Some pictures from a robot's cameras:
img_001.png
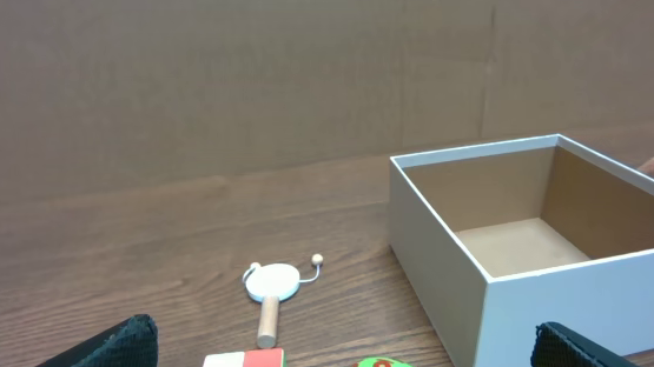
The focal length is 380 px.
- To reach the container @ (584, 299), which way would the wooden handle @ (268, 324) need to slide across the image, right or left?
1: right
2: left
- 1
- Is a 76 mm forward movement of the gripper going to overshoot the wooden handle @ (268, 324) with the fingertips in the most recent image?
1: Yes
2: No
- 2
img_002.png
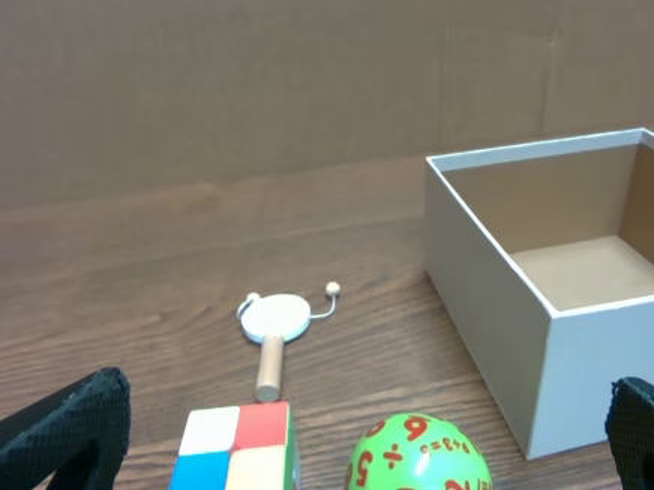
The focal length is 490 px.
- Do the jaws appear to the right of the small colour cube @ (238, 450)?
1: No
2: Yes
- 2
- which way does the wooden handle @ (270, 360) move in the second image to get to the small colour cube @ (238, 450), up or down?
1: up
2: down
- 2
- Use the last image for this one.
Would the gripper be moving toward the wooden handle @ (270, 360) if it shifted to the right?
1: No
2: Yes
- 1
